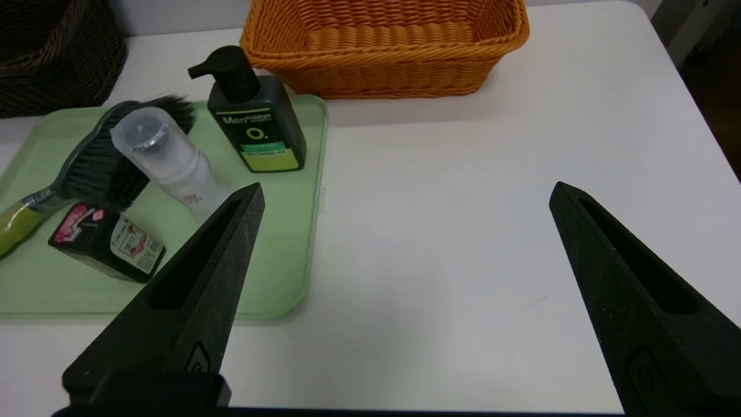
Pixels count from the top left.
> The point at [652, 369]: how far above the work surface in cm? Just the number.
23.9
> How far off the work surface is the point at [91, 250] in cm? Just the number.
7.8
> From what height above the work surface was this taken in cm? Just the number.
32.1
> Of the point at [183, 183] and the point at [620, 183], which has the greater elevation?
point at [183, 183]
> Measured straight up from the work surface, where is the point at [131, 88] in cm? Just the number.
0.0
